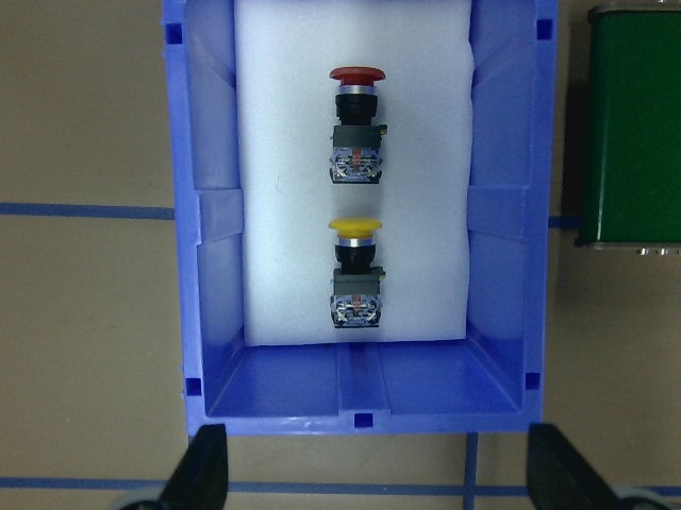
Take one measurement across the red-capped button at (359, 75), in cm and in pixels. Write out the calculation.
Actual size: about 3.7 cm
Edges: (330, 75), (384, 75)
Size in pixels = 384 - 330 = 54 px
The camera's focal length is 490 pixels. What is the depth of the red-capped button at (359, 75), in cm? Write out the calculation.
Depth = focal length * actual size / size in pixels = 490 * 3.7 / 54 = 33.6 cm
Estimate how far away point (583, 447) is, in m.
0.43
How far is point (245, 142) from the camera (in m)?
0.36
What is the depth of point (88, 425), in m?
0.42
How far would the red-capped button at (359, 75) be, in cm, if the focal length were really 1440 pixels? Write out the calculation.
Depth = focal length * actual size / size in pixels = 1440 * 3.7 / 54 = 98.7 cm
